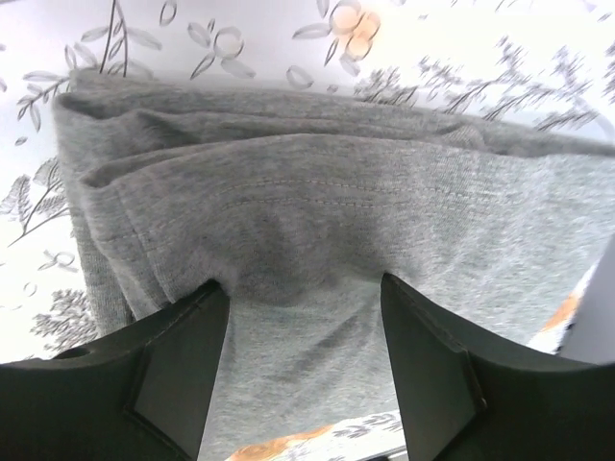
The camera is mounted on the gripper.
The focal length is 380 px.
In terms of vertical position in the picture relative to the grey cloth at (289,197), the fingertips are further down.
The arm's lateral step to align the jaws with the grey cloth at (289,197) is 0.005 meters left.
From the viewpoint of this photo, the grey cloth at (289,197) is 0.134 meters away.
